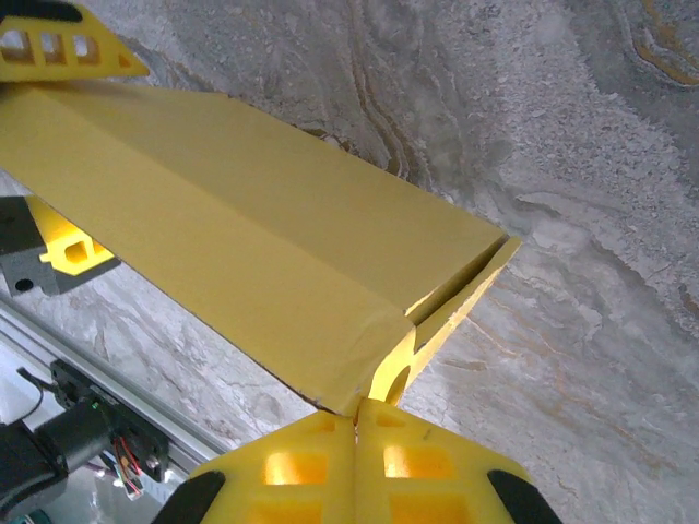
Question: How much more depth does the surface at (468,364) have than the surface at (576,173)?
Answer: 5.7 cm.

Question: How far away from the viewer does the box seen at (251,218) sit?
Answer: 12.9 cm.

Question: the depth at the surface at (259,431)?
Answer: 37.1 cm.

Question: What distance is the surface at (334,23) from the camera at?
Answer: 22.9 cm.

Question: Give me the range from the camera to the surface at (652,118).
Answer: 17.6 cm.

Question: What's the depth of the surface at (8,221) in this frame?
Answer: 18.3 cm.

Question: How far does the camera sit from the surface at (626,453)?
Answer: 22.2 cm.

